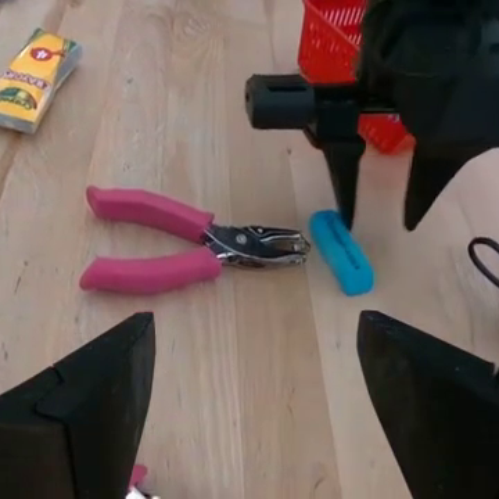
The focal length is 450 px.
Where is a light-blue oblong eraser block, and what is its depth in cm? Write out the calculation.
Position in the image: (341, 250)
Edges: (314, 211), (367, 293)
Apparent span = √((367 − 314)² + (293 − 211)²) = 98 px
True span ≈ 6.2 cm
Depth = focal length × true span / apparent span = 450 × 6.2 / 98 = 28.5 cm
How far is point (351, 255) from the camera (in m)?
0.277
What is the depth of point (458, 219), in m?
0.338
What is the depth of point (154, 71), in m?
0.360
